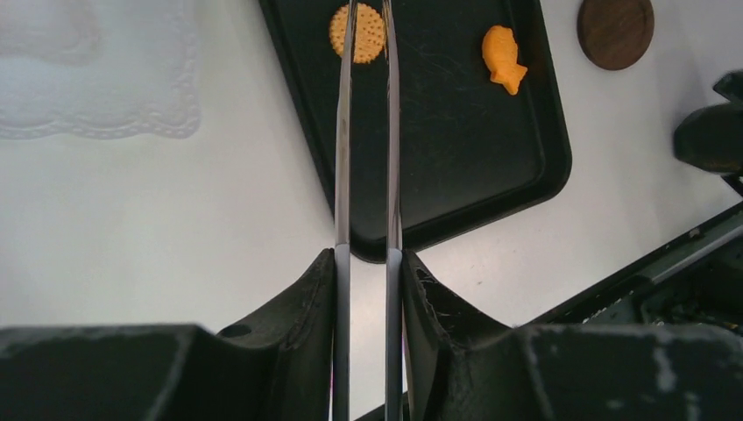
**Camera distance of the black tray at x=484, y=138 (metres)? Format: JSON**
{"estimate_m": 0.369}

**Does the black tray at x=484, y=138 lie left or right of the jaws? Format: JSON**
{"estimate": "right"}

